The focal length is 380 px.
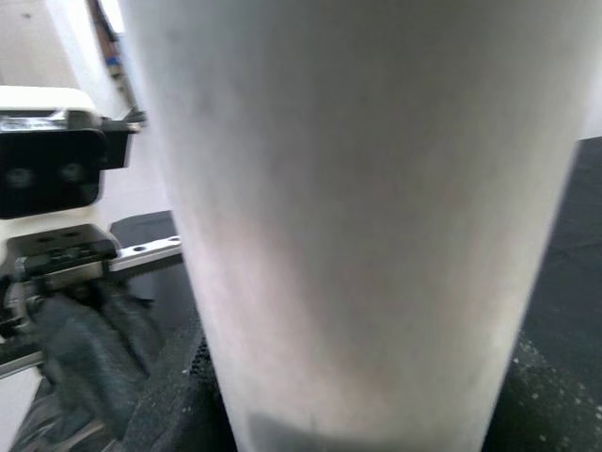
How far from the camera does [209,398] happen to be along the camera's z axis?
0.061m

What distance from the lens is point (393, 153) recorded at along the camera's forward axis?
0.040 metres

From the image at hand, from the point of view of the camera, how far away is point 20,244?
0.168 metres

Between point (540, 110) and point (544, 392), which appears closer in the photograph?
point (540, 110)

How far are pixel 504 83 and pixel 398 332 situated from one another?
32mm

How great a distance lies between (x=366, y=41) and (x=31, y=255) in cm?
17.8

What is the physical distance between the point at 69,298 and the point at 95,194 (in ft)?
0.143

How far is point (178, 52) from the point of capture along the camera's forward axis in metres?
0.039

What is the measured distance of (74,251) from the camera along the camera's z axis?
0.548ft

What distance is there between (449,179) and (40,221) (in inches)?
7.38

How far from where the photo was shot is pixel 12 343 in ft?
0.598

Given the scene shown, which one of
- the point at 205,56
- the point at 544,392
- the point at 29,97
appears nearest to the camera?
the point at 205,56

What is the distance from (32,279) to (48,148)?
5.4 centimetres

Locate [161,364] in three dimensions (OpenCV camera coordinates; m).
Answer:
(-0.024, 0.024, 0.064)

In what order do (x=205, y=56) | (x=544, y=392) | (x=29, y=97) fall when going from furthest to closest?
(x=29, y=97)
(x=544, y=392)
(x=205, y=56)

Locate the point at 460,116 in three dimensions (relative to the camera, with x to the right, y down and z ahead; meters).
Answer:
(0.016, -0.011, 0.039)

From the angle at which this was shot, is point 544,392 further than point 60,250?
No

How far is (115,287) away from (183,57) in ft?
0.508

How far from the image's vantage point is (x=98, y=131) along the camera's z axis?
149 millimetres

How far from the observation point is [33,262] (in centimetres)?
15.8

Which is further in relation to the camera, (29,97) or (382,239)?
(29,97)

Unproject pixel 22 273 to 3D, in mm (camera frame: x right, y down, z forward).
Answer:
(-113, 21, 153)

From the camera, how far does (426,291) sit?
4.7cm
